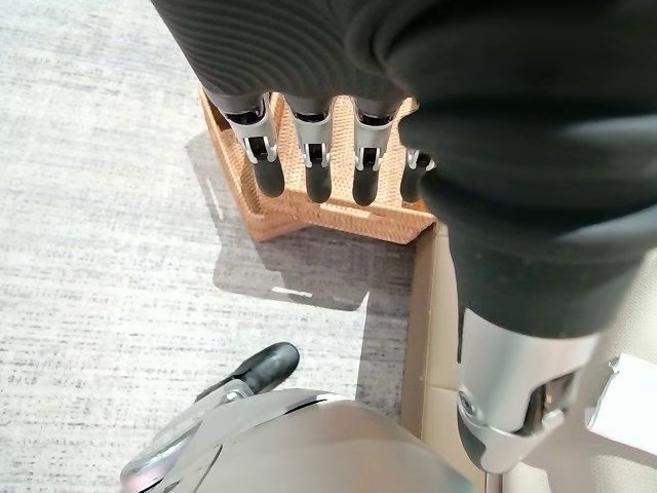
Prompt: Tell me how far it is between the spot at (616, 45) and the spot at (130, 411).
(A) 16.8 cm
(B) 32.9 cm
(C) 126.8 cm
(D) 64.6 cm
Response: (D) 64.6 cm

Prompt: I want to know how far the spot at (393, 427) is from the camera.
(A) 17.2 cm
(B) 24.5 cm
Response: (A) 17.2 cm

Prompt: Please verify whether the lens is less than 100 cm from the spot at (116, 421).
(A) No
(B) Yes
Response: (B) Yes

